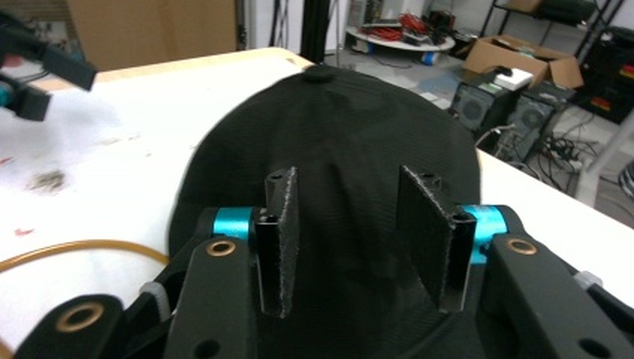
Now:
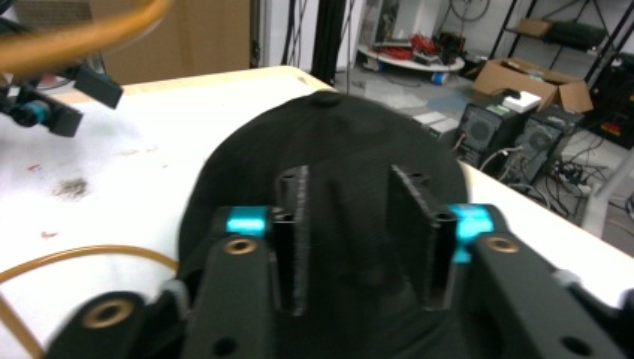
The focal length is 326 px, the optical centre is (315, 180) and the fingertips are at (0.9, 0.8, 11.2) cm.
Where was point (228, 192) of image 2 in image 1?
[218, 185]
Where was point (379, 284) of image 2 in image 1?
[388, 278]
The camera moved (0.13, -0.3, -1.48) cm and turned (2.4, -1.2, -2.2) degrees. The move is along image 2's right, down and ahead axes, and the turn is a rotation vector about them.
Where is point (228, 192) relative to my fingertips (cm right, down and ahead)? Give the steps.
Same point in image 1: (218, 185)
Lens distortion: small
With the camera's turn undone = (218, 185) rotated by (-2.4, 1.2, 2.2) degrees = (225, 195)
Parallax in x = 225 - 228 = -3 px, too small to triangulate
Depth ~ 15.8 cm
Right of the camera = (x - centre x) * depth / focal length = (228 - 315) * 15.8 / 326 = -4.2 cm
Down from the camera = (y - centre y) * depth / focal length = (192 - 180) * 15.8 / 326 = 0.6 cm
From the fingertips = (right, down, depth) - fingertips = (-4.2, 0.6, 15.8) - (0.9, 0.8, 11.2) = (-5.1, -0.2, 4.6) cm
Would closing now pinch that exact spot? no
